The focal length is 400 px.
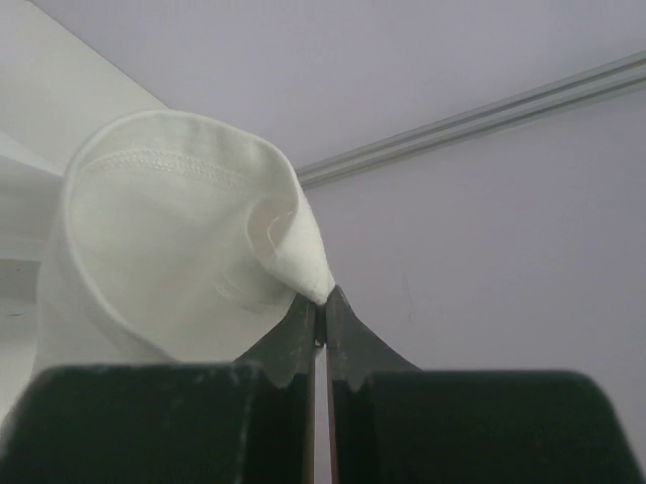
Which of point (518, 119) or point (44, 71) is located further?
point (518, 119)

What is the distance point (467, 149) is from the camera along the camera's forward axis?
58.9cm

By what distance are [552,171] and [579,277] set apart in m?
0.147

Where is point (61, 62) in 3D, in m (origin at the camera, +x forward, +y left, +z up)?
(0.482, 0.326, 0.230)

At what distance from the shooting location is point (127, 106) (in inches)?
21.69

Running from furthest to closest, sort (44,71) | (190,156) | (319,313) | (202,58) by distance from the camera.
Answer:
(202,58) → (44,71) → (190,156) → (319,313)

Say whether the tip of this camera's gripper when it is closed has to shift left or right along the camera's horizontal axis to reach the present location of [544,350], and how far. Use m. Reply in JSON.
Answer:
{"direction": "right", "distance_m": 0.249}

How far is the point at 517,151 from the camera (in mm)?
545

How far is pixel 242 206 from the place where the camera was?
0.637 ft

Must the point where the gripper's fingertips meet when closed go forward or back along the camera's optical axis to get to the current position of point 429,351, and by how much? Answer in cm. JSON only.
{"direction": "forward", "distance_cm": 35.7}

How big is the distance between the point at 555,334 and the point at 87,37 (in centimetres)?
68.7

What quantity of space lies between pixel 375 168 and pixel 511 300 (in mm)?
311

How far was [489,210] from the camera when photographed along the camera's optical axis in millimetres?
535

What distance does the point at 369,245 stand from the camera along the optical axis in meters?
0.617

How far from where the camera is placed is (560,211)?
0.485 meters

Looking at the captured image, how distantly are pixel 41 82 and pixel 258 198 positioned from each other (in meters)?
0.435

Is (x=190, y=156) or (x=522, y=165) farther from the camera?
(x=522, y=165)

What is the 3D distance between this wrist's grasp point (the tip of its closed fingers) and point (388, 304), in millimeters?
429

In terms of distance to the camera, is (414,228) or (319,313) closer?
(319,313)

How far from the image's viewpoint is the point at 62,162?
46.4 cm

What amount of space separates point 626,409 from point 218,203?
43.5cm

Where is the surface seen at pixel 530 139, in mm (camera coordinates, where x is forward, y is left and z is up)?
(542, -286, 150)

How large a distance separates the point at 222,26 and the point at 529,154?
436 mm

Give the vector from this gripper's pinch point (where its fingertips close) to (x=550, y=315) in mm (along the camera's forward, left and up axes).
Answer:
(299, -261, -60)

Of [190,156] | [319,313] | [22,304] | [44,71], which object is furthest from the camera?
[44,71]

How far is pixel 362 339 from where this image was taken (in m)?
0.092

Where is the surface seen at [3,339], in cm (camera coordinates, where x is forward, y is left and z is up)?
(38.8, 31.9, -9.2)
